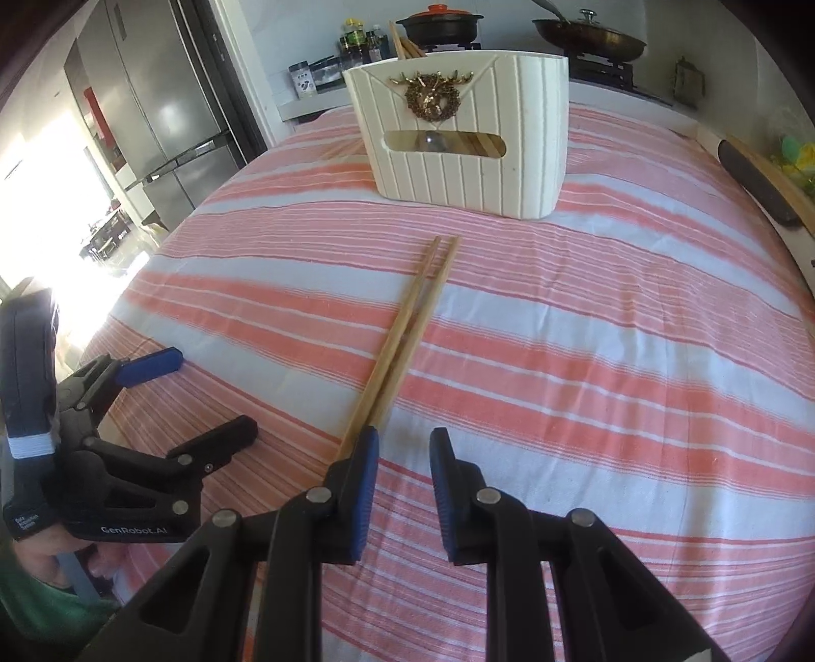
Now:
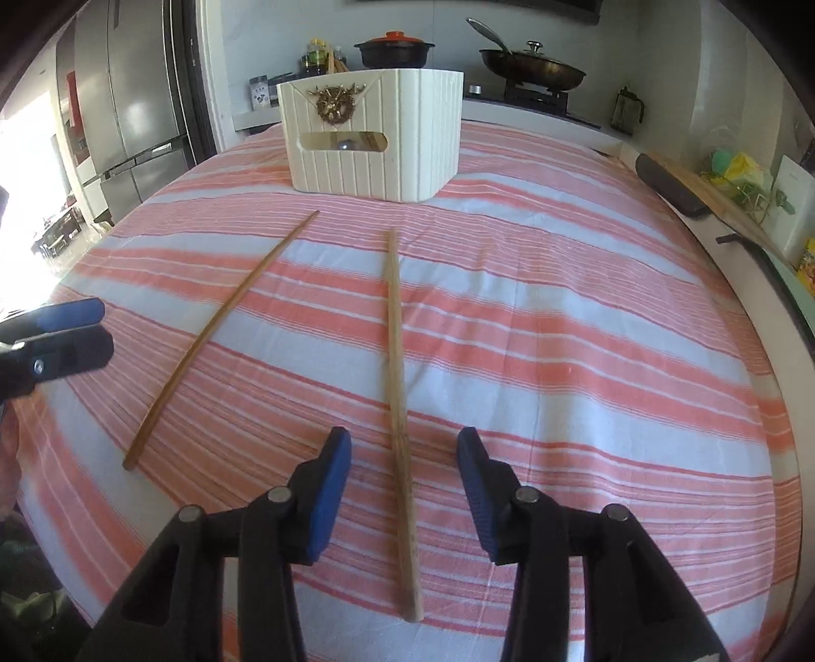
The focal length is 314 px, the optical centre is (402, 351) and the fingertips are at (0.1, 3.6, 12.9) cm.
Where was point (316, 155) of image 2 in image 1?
[408, 157]
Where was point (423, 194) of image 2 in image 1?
[545, 208]
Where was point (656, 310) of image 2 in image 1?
[773, 362]
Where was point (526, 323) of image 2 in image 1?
[678, 398]
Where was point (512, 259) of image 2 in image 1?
[656, 307]
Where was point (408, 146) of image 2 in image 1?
[533, 151]
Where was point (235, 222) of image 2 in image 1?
[317, 245]
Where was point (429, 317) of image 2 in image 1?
[593, 401]
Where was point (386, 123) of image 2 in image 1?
[504, 123]
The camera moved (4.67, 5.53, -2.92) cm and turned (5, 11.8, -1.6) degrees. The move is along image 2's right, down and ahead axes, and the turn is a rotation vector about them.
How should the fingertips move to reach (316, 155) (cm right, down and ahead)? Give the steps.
Same point in image 1: (408, 157)
Lens distortion: too large to triangulate
Estimated depth ≈ 24.7 cm
Right of the camera ≈ -8.2 cm
Down from the camera ≈ -18.7 cm
From the fingertips = (right, down, depth) - fingertips = (-8.2, -18.7, 24.7) - (0.1, 3.6, 12.9) = (-8.3, -22.3, 11.8) cm
Would closing now pinch that exact spot? no
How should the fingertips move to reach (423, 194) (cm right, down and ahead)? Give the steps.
Same point in image 1: (545, 208)
Lens distortion: noticeable, but triangulation still works here
Corrected for the turn = (545, 208) rotated by (-5, -11.8, 1.6) degrees = (472, 251)
Shift in y = 251 - 194 = 57 px
Pixels from centre = 251 - 351 = -100 px
Depth = (focal length × move down - pixels from centre × move ahead) / shift = (314 × 5.53 - (-100) × (-2.92)) / 57 = (1736.42 - 292) / 57 = 1444.42 / 57 = 25.3 cm
Right of the camera ≈ 1.9 cm
Down from the camera ≈ -14.0 cm
From the fingertips = (right, down, depth) - fingertips = (1.9, -14.0, 25.3) - (0.1, 3.6, 12.9) = (1.8, -17.6, 12.4) cm
Would closing now pinch that exact spot? no
